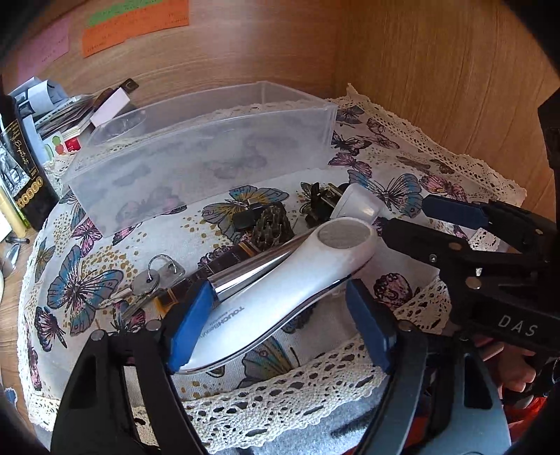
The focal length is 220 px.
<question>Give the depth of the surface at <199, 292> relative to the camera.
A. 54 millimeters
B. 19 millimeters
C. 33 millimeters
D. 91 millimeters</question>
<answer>D</answer>
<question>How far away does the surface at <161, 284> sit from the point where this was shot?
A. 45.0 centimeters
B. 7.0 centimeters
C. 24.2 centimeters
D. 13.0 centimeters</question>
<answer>D</answer>
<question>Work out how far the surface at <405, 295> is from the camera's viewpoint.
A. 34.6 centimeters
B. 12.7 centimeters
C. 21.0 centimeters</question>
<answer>B</answer>
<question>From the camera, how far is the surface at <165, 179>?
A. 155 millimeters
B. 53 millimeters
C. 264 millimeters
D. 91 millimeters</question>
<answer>A</answer>
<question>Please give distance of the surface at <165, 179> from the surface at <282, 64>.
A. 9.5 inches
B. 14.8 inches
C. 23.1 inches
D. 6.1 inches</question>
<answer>B</answer>
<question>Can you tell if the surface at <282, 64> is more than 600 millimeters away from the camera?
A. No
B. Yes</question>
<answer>A</answer>
